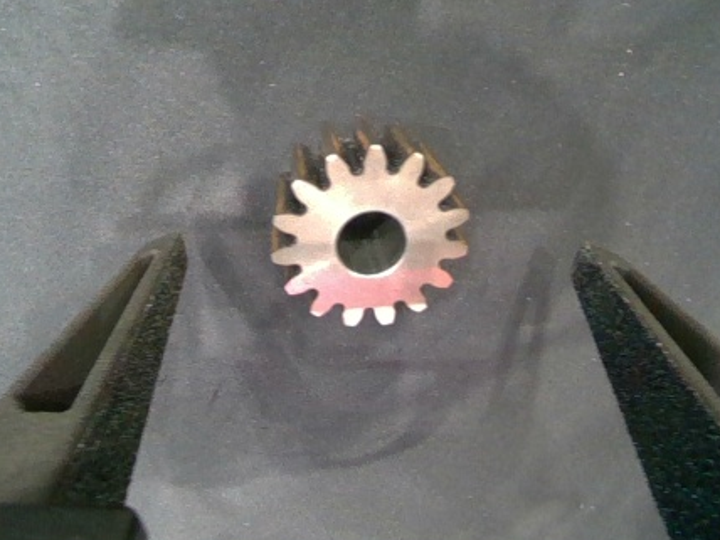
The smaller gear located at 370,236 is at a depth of 0.127 m.
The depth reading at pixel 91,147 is 0.122 m.
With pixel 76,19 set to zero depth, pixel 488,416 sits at 0.074 m.
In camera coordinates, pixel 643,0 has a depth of 0.125 m.
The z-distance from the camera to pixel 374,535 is 0.208 m.
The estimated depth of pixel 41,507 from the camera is 0.061 m.
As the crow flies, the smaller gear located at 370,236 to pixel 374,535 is 0.136 m.
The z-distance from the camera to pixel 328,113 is 0.126 m.
